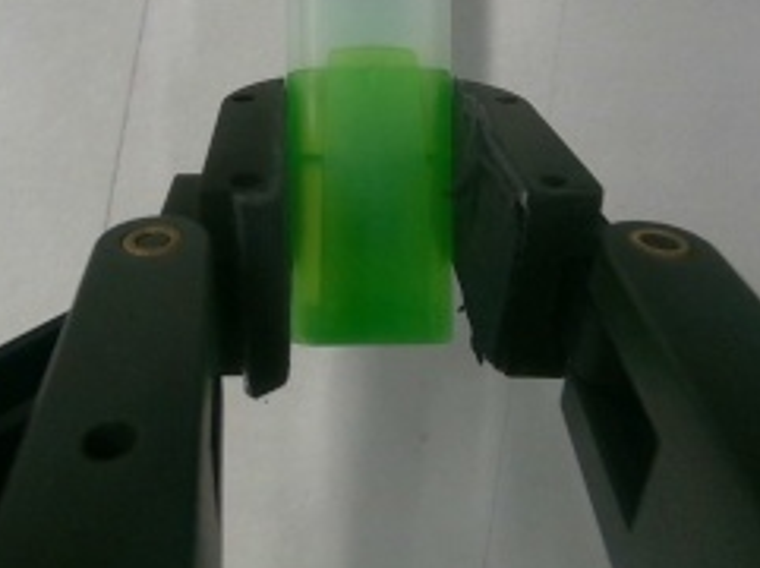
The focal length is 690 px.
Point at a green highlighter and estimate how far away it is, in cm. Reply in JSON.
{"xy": [370, 64], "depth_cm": 8.9}
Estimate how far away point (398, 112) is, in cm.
8.9
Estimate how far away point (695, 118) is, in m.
0.141
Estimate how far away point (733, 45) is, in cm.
14.1
